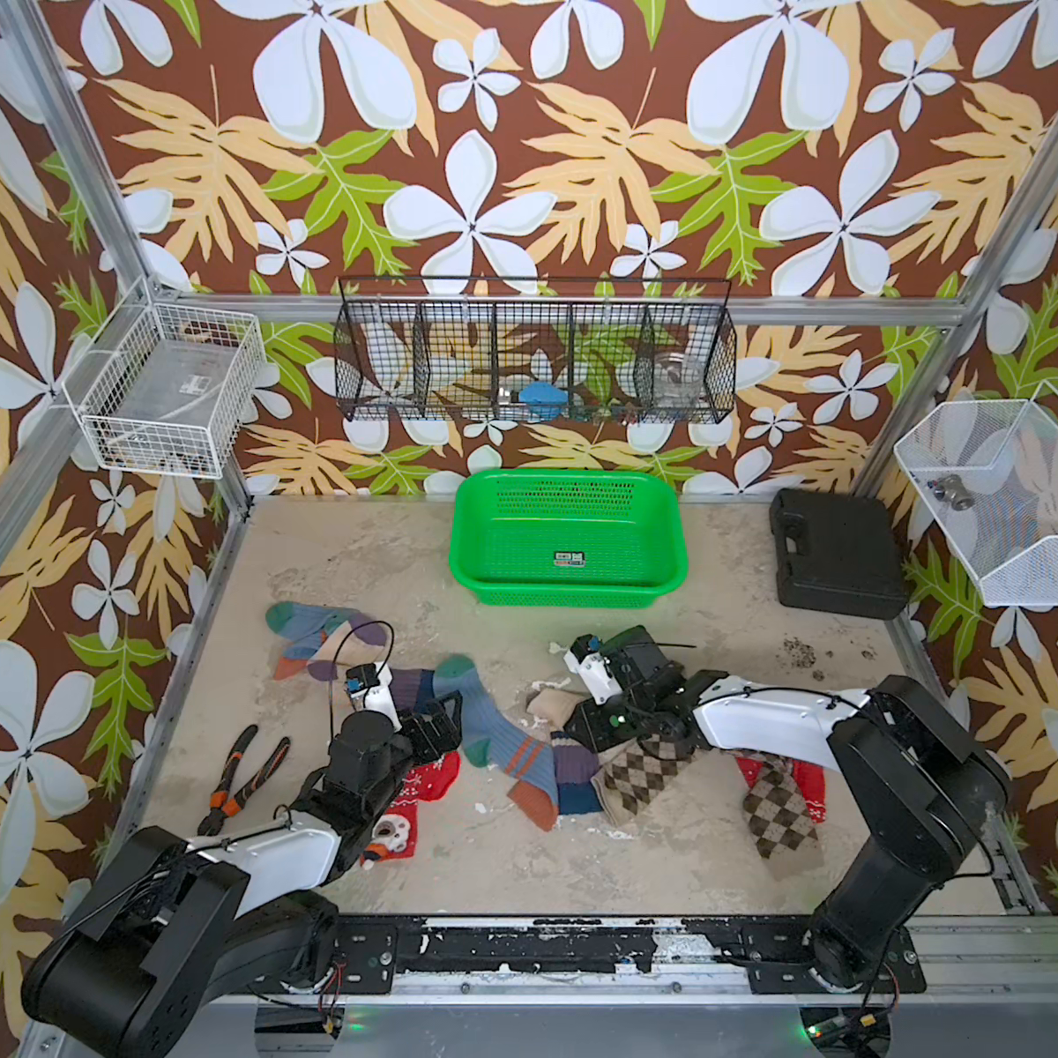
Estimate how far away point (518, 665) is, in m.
1.01
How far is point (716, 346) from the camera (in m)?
0.97
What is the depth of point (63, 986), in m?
0.42
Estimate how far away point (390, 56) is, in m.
0.72
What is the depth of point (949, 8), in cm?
69.8
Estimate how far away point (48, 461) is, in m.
0.72
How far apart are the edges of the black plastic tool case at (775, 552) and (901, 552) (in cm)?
20.5
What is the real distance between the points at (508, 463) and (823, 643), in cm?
62.3
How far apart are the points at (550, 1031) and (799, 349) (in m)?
1.00
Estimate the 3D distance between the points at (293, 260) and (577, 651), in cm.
67.4
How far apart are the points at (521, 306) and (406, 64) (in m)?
0.31
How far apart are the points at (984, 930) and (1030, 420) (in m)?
0.65
